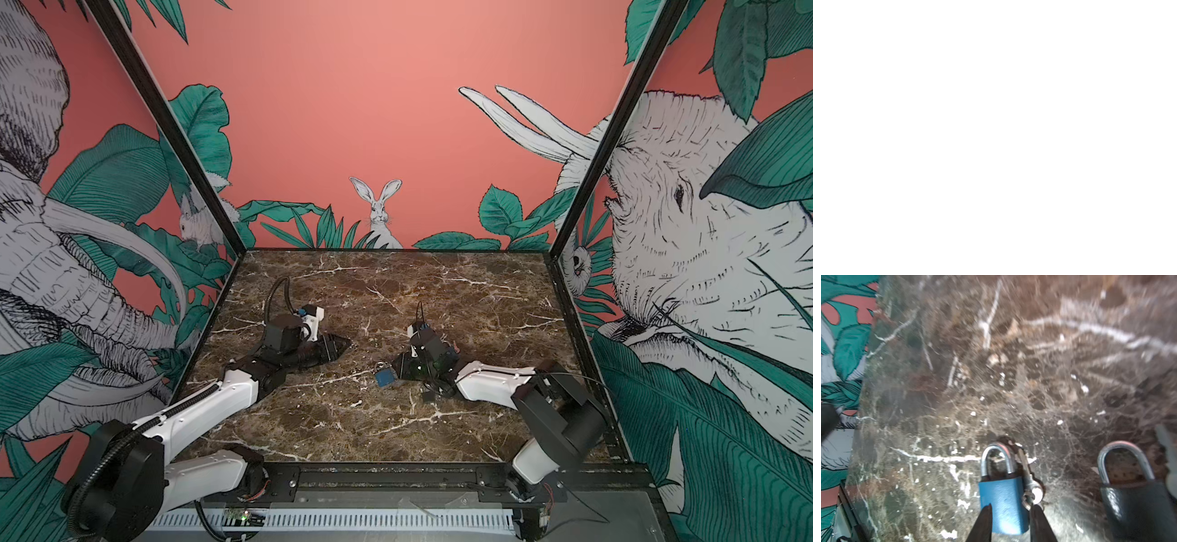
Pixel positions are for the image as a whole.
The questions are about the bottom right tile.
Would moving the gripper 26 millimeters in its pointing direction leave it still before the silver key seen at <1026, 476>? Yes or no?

Yes

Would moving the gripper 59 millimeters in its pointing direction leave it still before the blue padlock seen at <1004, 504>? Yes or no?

No

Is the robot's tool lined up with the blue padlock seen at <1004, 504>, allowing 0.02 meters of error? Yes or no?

No

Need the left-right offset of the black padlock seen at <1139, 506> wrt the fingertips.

Right 7.1 centimeters

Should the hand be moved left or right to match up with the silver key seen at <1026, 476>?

Right

